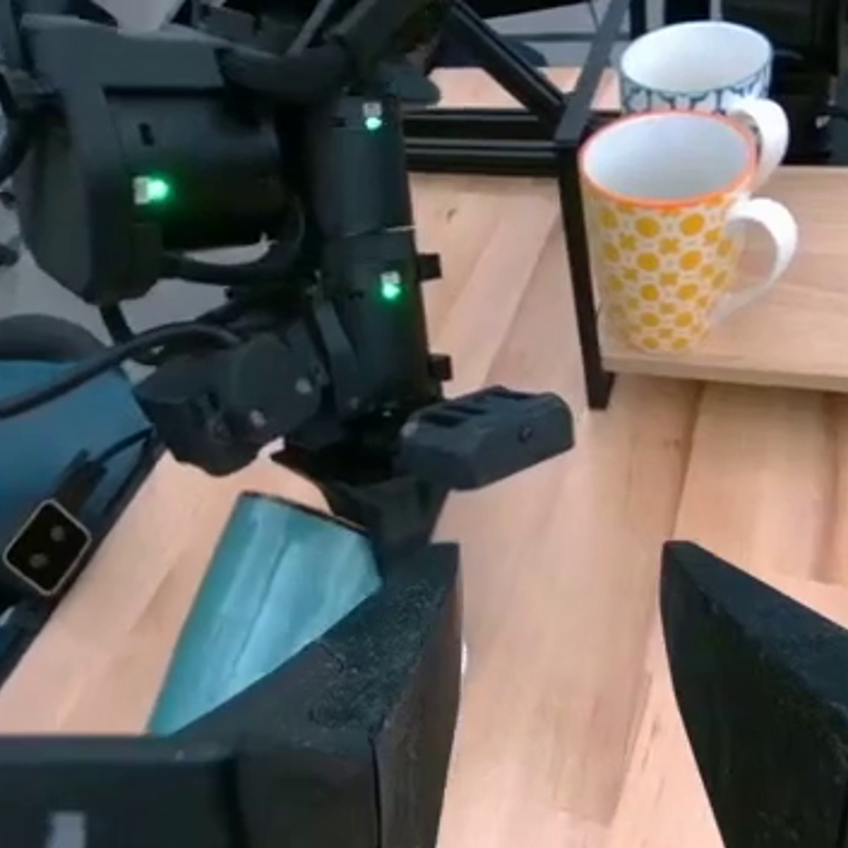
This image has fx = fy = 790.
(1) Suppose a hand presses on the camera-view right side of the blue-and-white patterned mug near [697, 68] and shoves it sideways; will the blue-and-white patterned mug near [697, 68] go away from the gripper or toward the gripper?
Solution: toward the gripper
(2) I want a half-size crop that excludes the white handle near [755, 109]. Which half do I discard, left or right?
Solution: right
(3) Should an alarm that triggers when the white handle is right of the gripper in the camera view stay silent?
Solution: no
